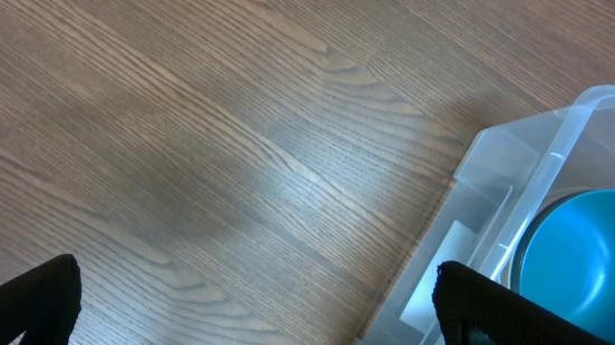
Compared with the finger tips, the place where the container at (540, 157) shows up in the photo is higher.
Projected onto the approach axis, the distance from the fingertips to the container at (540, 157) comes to 17.8 cm.
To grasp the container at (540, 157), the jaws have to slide right.
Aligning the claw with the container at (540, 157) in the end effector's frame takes 21.9 cm right and 5.9 cm down.
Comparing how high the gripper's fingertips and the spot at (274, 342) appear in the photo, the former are higher.
